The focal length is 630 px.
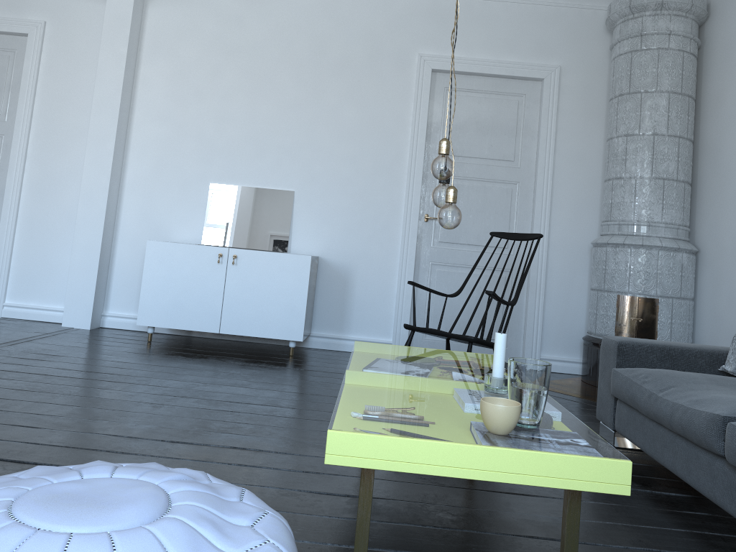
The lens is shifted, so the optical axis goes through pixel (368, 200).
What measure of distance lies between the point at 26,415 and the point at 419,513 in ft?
5.39

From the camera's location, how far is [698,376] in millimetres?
2621

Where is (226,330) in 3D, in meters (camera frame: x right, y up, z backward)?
(-1.01, -0.93, -4.52)

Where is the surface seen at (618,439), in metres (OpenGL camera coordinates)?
(1.19, -1.14, -3.02)

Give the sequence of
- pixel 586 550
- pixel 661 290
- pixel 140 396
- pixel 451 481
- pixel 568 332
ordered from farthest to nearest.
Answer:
pixel 568 332 > pixel 661 290 > pixel 140 396 > pixel 451 481 > pixel 586 550

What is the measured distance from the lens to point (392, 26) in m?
5.28

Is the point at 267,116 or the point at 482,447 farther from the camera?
the point at 267,116

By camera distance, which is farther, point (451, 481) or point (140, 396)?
point (140, 396)

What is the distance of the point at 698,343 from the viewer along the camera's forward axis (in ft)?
14.5

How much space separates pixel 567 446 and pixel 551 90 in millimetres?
5054

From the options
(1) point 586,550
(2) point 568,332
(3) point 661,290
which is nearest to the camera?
(1) point 586,550

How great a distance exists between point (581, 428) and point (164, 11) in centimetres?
699

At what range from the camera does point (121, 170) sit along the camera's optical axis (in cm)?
521

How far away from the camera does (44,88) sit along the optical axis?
529 cm

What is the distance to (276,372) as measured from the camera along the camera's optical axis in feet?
12.8

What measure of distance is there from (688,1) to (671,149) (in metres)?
1.09

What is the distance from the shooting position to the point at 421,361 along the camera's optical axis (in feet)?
21.6

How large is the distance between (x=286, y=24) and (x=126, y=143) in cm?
165

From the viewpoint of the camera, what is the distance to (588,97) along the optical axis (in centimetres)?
520

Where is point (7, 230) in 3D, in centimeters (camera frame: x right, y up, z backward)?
(-293, -24, -515)

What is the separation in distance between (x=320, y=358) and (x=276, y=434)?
6.64 ft

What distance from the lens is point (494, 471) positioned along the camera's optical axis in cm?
124
